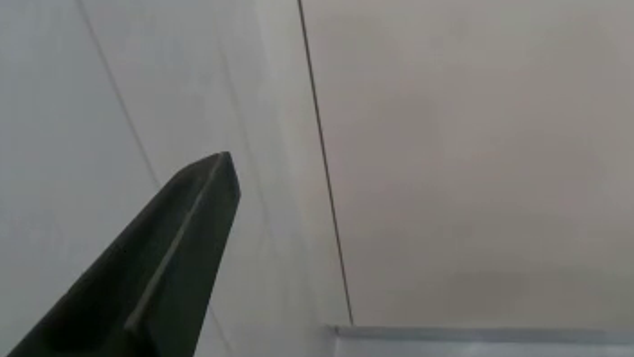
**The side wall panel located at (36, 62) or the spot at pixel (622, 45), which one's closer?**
side wall panel located at (36, 62)

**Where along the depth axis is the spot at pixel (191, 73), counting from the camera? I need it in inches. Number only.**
14.3

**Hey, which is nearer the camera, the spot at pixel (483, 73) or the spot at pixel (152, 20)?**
spot at pixel (152, 20)

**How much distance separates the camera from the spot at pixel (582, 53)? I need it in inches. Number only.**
16.8

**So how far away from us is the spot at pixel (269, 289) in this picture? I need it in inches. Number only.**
21.1

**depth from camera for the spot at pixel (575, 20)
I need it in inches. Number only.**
16.1

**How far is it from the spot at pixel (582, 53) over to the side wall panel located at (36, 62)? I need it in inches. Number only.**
14.3

